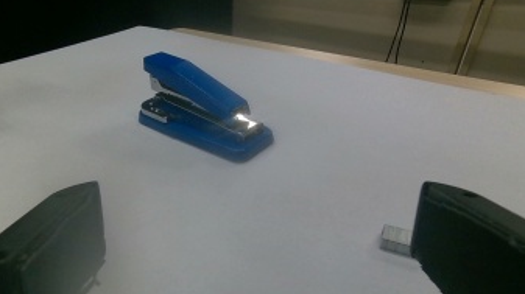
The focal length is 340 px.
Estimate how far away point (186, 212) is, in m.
0.224
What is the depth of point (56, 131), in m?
0.326
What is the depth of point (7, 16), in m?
0.802
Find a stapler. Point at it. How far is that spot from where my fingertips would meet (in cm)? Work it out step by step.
Where the fingertips would meet: pixel (251, 198), depth: about 11.2 cm
Stapler: pixel (195, 111), depth: about 29.4 cm
Ahead = object depth - fingertip depth = 29.4 - 11.2 = 18.2 cm
Right of the fingertips: about -3.4 cm
Down from the fingertips: about -6.2 cm
Distance = sqrt(ahead^2 + right^2 + down^2) = sqrt(18.2^2 + (-3.4)^2 + (-6.2)^2) = 19.5 cm
